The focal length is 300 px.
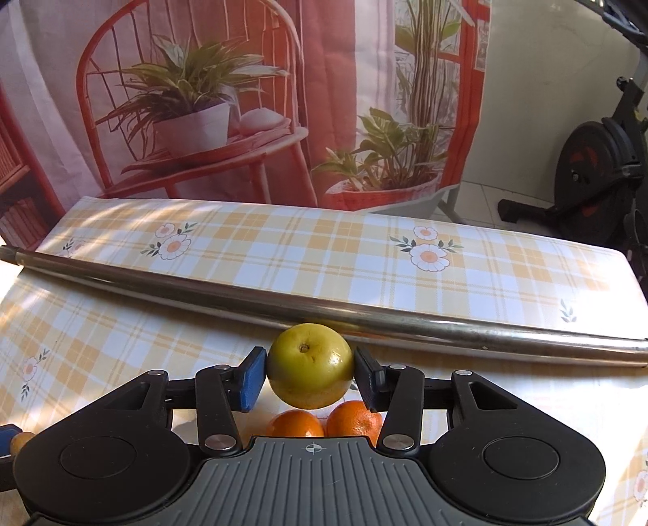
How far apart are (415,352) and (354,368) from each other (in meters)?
0.10

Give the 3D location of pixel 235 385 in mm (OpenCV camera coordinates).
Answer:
(-26, 36, 99)

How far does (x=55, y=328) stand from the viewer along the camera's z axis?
250 mm

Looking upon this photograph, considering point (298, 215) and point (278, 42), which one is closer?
point (298, 215)

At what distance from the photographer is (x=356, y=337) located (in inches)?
8.20

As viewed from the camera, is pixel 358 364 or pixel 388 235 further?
pixel 388 235

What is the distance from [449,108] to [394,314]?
66.4 centimetres

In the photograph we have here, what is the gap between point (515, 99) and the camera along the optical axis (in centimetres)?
78.1

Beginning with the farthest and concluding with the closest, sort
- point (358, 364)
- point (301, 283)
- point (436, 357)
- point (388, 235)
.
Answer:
point (388, 235), point (301, 283), point (436, 357), point (358, 364)

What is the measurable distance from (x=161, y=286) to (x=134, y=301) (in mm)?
55

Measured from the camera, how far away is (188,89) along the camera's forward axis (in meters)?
0.41

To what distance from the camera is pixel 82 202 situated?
1.414 ft

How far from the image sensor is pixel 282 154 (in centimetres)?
57.9

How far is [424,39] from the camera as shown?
0.45 metres

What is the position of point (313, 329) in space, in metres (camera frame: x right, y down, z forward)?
(0.002, 0.022, 0.139)

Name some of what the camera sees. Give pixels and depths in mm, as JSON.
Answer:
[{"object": "glossy yellow-green round apple", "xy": [310, 371], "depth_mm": 126}, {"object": "long steel tube", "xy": [324, 310], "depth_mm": 211}]

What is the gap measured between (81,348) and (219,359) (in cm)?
15.9

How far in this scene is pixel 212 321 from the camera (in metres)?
0.24
